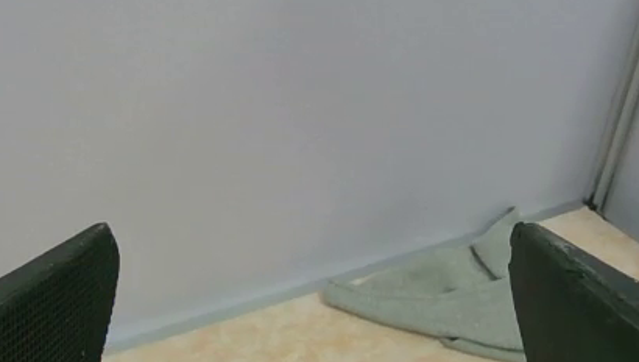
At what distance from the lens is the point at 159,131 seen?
0.674 m

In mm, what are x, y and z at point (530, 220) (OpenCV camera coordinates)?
(321, 60, 1031)

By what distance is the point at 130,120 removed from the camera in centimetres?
65.3

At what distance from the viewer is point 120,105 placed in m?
0.640

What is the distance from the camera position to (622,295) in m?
0.101

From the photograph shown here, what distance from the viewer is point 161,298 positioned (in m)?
0.781

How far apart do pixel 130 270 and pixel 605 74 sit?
0.715 meters

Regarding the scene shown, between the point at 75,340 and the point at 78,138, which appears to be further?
the point at 78,138

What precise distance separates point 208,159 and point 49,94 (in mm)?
180

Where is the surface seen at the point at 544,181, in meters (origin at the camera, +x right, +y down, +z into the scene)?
(0.344, 0.000, 1.033)

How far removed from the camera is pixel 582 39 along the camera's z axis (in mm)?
918

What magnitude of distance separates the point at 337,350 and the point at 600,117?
0.561m

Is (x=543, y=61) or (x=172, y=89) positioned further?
(x=543, y=61)

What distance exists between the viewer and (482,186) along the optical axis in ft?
3.162

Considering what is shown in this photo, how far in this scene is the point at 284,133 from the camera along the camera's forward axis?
0.750 metres

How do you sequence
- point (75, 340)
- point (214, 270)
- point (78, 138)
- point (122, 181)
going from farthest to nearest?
point (214, 270)
point (122, 181)
point (78, 138)
point (75, 340)

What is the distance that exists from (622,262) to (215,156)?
23.68 inches

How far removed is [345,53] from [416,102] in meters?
0.133

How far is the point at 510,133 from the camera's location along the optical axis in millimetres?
938

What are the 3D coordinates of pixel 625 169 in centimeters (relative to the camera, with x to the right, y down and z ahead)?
(47.9, -1.9, 105.5)

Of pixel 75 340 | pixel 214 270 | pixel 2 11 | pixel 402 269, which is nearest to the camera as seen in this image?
pixel 75 340

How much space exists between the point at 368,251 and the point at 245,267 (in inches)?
7.16

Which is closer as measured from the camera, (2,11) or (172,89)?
(2,11)
